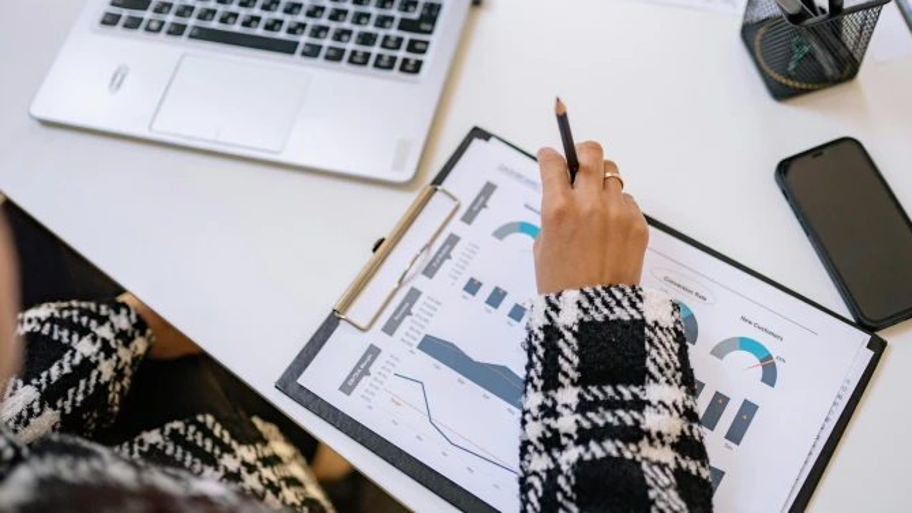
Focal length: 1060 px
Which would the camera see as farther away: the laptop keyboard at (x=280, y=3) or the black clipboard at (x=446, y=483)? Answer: the laptop keyboard
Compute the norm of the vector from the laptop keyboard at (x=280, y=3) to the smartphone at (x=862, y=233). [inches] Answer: roughly 17 inches
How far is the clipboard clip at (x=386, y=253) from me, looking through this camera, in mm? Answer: roughly 680 millimeters
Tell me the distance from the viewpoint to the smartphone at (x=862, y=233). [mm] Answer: roughly 672 millimeters
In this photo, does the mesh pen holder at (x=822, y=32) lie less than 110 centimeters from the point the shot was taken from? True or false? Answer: true
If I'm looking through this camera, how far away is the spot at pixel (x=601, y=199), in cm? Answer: roughly 65 centimeters
